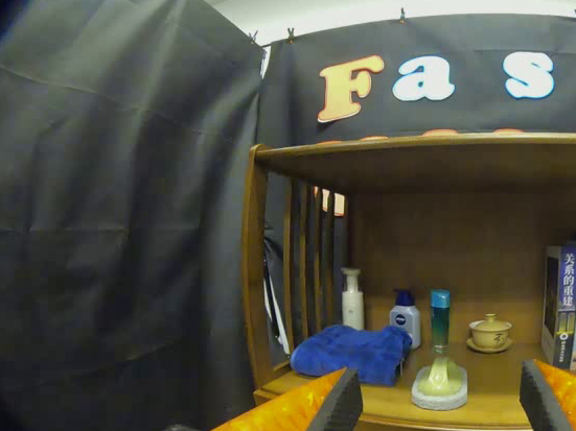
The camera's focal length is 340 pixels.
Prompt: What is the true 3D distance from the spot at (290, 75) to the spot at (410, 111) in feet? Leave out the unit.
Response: 2.3

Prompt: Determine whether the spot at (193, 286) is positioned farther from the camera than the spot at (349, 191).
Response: Yes

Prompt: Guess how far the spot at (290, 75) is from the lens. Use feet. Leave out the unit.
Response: 5.3

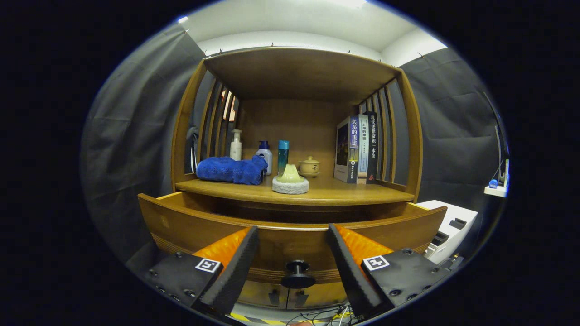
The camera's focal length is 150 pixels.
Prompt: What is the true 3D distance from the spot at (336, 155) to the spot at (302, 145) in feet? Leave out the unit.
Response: 0.5

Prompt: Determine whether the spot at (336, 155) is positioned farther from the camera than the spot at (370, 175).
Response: Yes

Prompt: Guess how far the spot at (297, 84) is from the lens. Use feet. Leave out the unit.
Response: 1.5

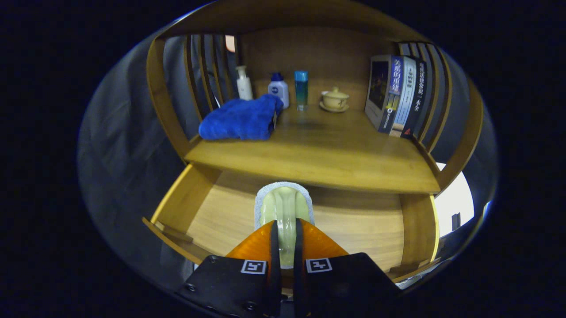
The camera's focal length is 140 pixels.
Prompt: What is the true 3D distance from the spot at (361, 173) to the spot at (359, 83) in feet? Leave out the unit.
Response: 1.2

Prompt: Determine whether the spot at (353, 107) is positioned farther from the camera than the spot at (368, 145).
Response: Yes

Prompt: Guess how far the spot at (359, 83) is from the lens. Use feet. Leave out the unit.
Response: 1.2

